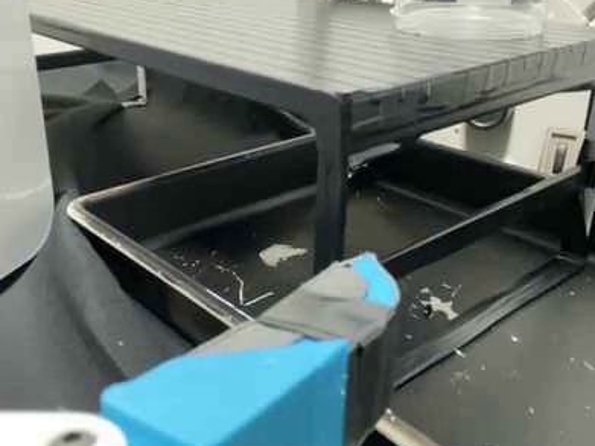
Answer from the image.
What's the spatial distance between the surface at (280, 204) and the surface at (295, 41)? 19.3 cm
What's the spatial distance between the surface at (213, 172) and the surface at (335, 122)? 23.9 cm
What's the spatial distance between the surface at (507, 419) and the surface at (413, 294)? 10.9 cm
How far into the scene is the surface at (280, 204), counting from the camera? 51.9 cm
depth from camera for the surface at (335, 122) 24.5 cm
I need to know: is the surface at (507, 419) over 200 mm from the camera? yes
